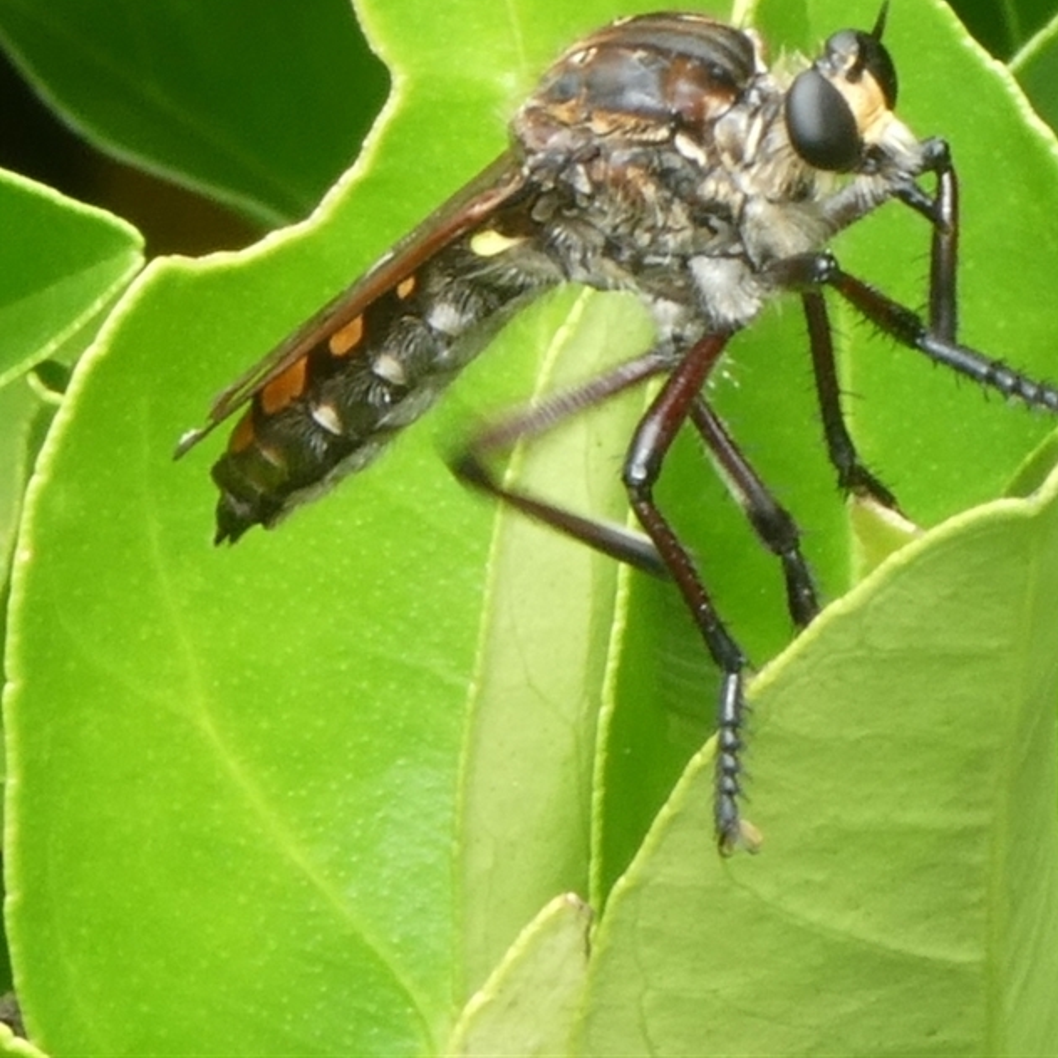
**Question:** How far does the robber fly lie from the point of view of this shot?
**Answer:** 0.111 m

